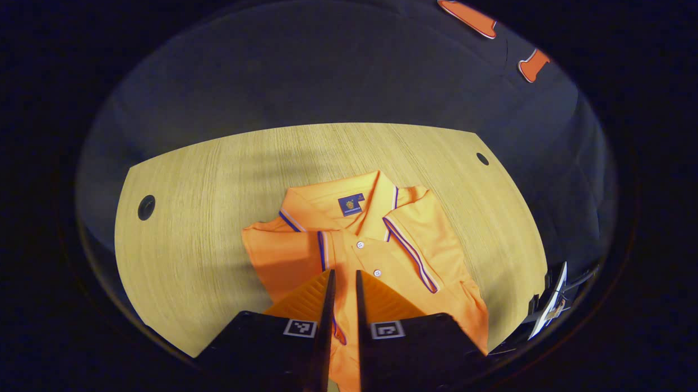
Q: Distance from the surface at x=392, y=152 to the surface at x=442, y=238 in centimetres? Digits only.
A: 22.1
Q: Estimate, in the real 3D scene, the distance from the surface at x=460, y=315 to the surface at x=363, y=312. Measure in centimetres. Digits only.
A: 25.2
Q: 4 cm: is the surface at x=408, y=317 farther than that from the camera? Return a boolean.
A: True
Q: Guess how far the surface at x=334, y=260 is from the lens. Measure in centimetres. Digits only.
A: 20.6
